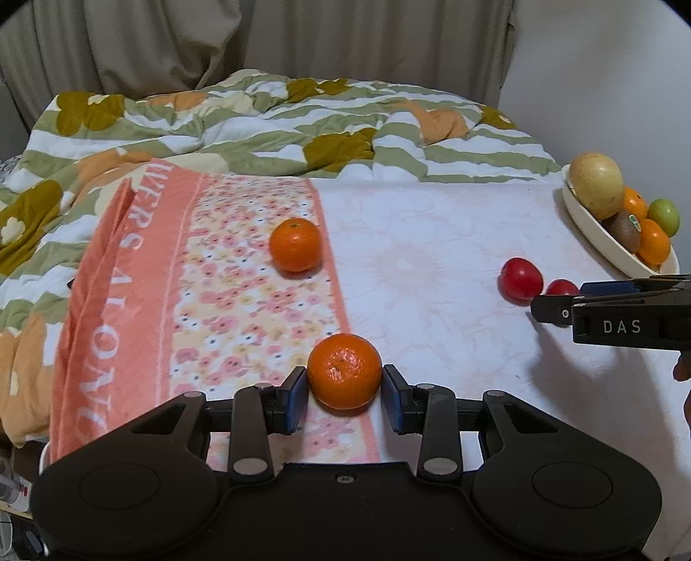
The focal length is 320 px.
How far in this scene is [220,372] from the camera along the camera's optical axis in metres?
0.17

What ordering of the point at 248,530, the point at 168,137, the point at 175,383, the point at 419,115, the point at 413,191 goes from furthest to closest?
1. the point at 419,115
2. the point at 168,137
3. the point at 413,191
4. the point at 175,383
5. the point at 248,530

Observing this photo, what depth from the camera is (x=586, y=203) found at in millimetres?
244

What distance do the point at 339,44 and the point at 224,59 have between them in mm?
450

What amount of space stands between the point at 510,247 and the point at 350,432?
202 millimetres

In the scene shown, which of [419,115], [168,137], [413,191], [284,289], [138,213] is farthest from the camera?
[419,115]

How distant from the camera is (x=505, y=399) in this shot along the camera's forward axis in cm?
9.4

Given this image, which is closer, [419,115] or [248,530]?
[248,530]

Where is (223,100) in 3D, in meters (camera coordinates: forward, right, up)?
(0.769, -0.361, 0.593)

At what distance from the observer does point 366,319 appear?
19.6 centimetres

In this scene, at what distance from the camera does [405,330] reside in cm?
19.3

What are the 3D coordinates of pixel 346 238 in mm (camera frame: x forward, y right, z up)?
(236, 1, 46)

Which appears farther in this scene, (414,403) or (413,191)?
(413,191)

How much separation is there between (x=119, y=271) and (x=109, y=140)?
69.4cm

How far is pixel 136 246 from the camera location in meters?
0.21

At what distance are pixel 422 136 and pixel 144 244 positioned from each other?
704 mm

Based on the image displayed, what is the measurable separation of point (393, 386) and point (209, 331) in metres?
0.12

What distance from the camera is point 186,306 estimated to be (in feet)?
0.62

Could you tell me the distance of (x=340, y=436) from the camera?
0.15 metres

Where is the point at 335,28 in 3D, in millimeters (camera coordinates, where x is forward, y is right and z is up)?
(916, -39, 1058)

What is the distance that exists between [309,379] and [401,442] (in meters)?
0.06

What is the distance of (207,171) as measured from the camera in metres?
0.55

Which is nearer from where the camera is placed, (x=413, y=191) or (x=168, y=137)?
(x=413, y=191)
